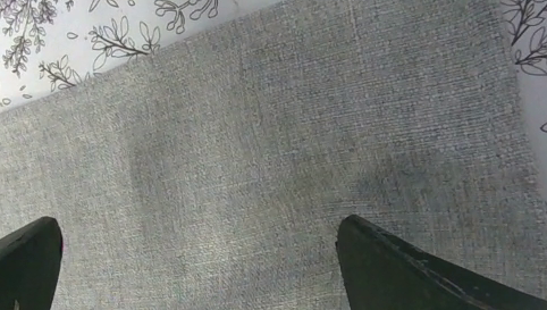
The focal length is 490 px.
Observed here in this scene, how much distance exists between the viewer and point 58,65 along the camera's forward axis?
0.636ft

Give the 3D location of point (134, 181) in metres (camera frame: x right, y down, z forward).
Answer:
(-0.054, 0.010, 0.186)

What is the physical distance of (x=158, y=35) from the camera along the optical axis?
0.572 ft

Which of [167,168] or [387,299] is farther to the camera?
[167,168]

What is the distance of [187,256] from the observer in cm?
18.1

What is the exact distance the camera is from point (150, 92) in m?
0.178

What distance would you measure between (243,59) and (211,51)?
1.2 centimetres

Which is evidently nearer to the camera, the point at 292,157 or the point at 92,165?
the point at 292,157

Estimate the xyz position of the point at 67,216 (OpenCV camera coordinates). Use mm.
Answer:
(-89, 26, 201)

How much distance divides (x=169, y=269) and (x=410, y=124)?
102 millimetres

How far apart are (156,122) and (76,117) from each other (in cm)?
4.0

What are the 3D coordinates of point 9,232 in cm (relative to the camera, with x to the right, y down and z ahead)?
(-12.6, 3.7, 21.8)

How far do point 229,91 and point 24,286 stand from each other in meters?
0.089

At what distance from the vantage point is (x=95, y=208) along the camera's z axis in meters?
0.195

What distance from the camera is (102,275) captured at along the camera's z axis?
0.198m

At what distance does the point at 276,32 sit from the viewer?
0.517ft

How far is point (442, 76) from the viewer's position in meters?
0.142

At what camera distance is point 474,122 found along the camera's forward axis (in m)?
0.140

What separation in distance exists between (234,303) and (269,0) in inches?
4.11

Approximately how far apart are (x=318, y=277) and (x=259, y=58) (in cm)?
7.4

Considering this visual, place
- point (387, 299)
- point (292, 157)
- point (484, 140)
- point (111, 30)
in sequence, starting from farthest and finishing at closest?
point (111, 30)
point (292, 157)
point (484, 140)
point (387, 299)

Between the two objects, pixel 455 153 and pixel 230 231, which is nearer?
pixel 455 153

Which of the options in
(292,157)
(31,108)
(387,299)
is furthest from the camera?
(31,108)
